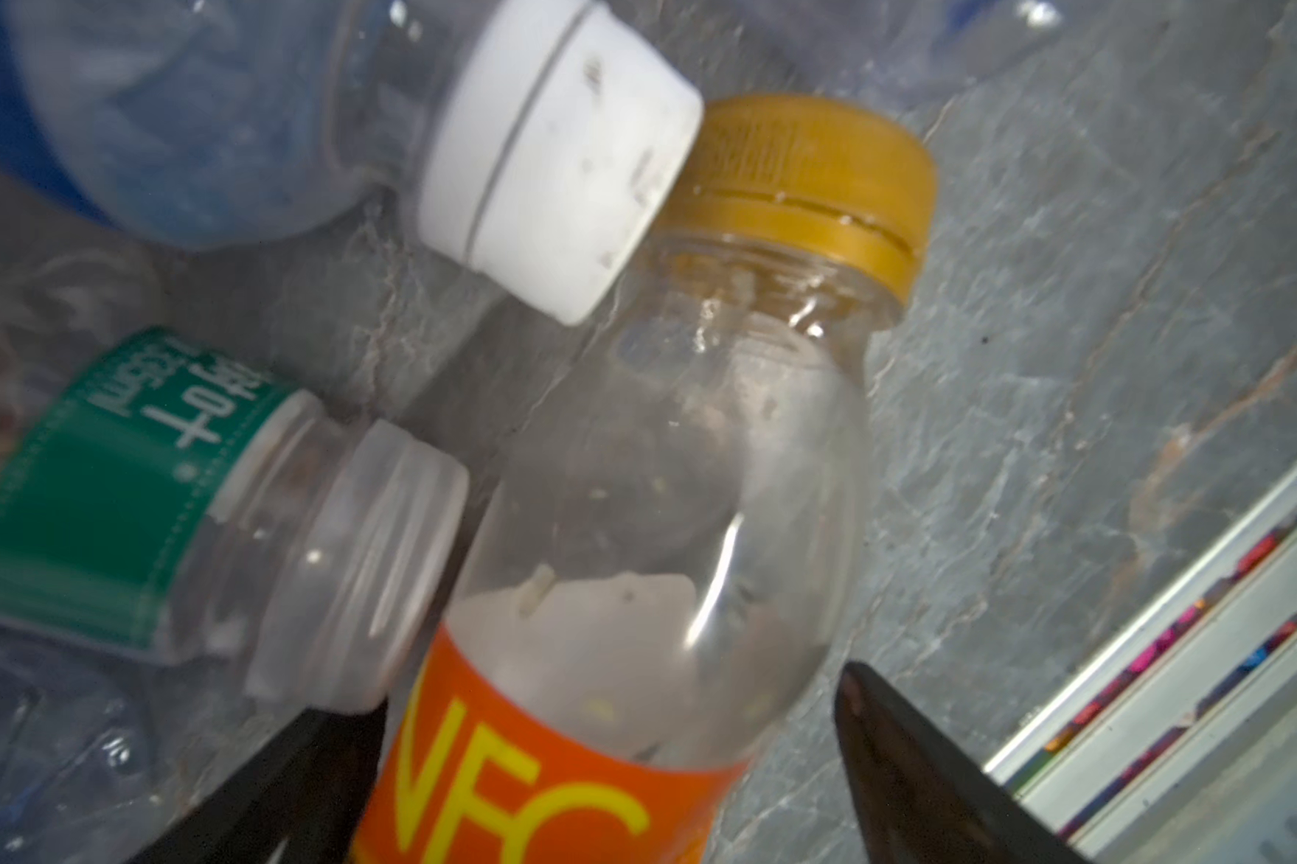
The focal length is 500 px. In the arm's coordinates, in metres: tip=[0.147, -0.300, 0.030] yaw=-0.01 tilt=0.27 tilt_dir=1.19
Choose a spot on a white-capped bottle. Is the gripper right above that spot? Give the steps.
White-capped bottle: at (554, 147)
Where the gripper would land: (584, 632)
Gap right in the image ≈ -0.007 m
Gap up in the image ≈ 0.083 m
Image right, in the arm's axes = (cos(yaw), sin(yaw)) = (cos(-0.01), sin(-0.01)) = (1.000, -0.010)
Image up, in the arm's axes = (-sin(yaw), cos(yaw)) = (0.010, 1.000)
Move = gap right × image right + gap up × image up = -0.007 × (1.000, -0.010) + 0.083 × (0.010, 1.000) = (-0.006, 0.083) m
Goal = tip + move = (0.147, -0.300) + (-0.006, 0.083) = (0.141, -0.217) m
Distance to move = √((-0.006)² + 0.083²) = 0.083 m
Lined up (within 0.02 m)? 0.083 ≥ 0.02, so no
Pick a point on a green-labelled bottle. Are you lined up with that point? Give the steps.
Green-labelled bottle: at (110, 500)
Where the gripper would land: (584, 632)
Gap right in the image ≈ -0.065 m
Gap up in the image ≈ 0.045 m
Image right, in the arm's axes = (cos(yaw), sin(yaw)) = (cos(-0.01), sin(-0.01)) = (1.000, -0.010)
Image up, in the arm's axes = (-sin(yaw), cos(yaw)) = (0.010, 1.000)
Move = gap right × image right + gap up × image up = -0.065 × (1.000, -0.010) + 0.045 × (0.010, 1.000) = (-0.065, 0.046) m
Goal = tip + move = (0.147, -0.300) + (-0.065, 0.046) = (0.082, -0.254) m
Distance to move = √((-0.065)² + 0.046²) = 0.080 m
Lined up (within 0.02 m)? 0.080 ≥ 0.02, so no
